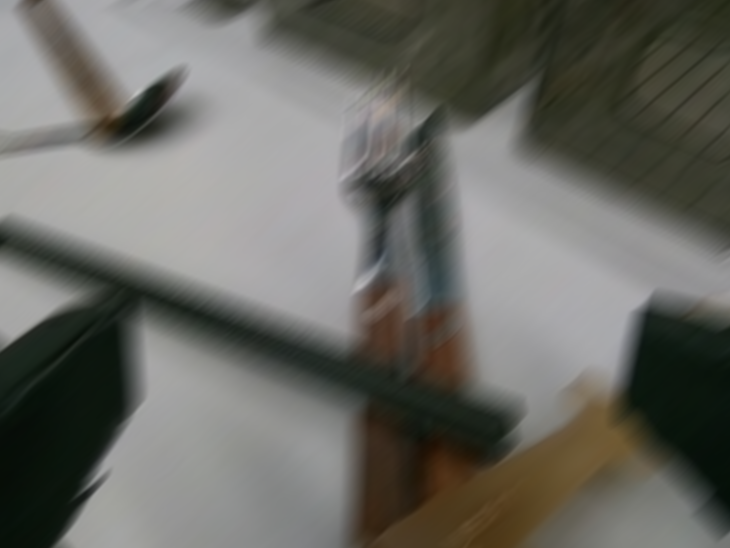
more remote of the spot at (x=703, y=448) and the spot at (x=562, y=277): spot at (x=562, y=277)
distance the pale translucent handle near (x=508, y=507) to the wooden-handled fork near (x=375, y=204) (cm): 11.9
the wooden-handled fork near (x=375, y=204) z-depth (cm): 19.7
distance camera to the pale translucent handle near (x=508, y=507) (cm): 10.8
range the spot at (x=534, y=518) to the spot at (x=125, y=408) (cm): 8.5
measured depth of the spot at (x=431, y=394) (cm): 13.5
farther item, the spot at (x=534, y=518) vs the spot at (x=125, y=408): spot at (x=534, y=518)
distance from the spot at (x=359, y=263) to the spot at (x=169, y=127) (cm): 12.8
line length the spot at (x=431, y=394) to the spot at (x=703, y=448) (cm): 6.7
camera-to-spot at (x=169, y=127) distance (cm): 23.9
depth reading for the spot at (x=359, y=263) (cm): 18.2
